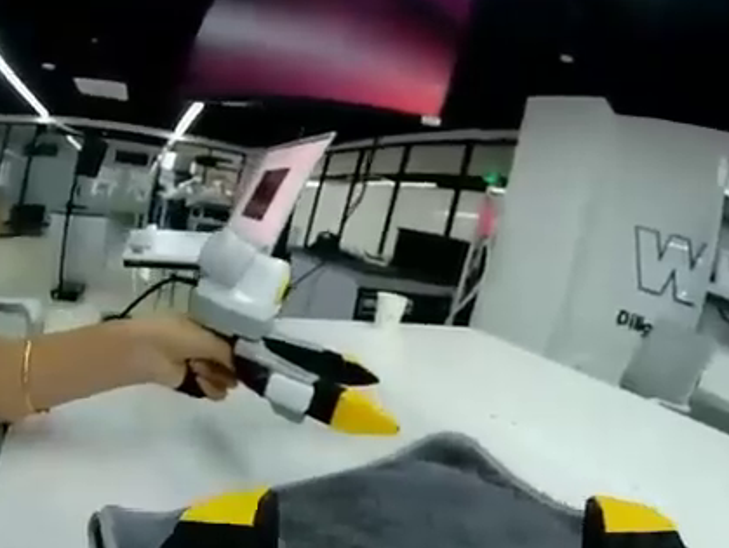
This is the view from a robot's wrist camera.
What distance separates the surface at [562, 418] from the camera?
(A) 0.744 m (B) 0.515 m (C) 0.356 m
B
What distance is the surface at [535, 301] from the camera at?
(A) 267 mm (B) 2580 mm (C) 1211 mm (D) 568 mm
B
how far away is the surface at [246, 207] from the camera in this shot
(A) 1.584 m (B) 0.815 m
B
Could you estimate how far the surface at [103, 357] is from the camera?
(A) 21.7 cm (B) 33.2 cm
A
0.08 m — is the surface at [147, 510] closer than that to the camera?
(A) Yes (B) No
B
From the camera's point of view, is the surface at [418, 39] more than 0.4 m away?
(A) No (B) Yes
B
